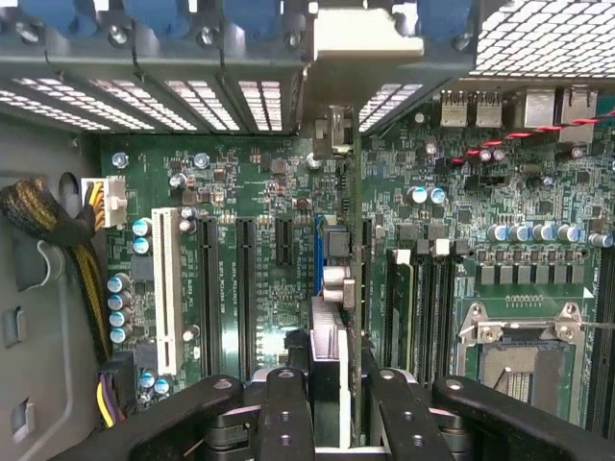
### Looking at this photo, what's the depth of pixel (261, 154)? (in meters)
0.198 m

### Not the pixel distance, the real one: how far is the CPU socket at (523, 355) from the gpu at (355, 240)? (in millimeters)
159 mm

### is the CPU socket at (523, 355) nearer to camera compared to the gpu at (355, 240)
No

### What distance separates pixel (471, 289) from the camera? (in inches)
8.3 in

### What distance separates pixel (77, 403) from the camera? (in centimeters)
18.3 cm

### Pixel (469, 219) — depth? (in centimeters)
20.6 cm

